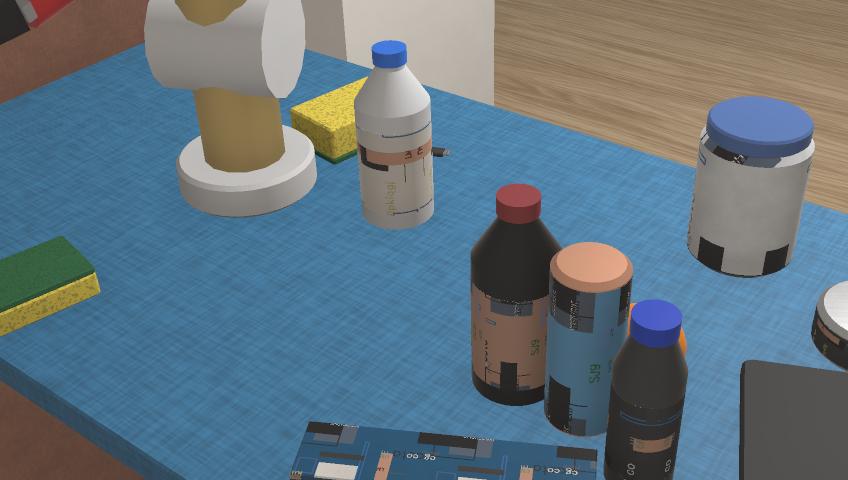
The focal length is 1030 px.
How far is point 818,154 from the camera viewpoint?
2.374 metres

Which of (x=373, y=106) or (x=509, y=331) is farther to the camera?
(x=373, y=106)

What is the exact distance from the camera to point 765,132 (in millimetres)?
802

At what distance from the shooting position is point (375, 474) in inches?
25.34

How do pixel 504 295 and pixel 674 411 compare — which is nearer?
pixel 674 411

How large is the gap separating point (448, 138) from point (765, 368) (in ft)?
1.469

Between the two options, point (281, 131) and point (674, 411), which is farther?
point (281, 131)

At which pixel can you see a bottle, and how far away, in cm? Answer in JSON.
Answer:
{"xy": [394, 142], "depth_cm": 89.1}

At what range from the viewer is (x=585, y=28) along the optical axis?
303.0cm

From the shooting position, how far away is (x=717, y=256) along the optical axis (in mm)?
856

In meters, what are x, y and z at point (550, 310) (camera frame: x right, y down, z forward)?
(0.083, 0.046, 0.675)

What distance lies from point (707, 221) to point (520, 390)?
9.25 inches

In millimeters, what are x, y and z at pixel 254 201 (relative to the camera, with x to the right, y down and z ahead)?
(-158, -36, 956)

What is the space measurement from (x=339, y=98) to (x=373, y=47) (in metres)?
0.206

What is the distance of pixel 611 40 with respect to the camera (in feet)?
9.682

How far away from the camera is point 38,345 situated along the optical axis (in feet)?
2.693

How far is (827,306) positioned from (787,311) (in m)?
0.054

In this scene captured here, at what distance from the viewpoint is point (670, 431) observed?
639 millimetres
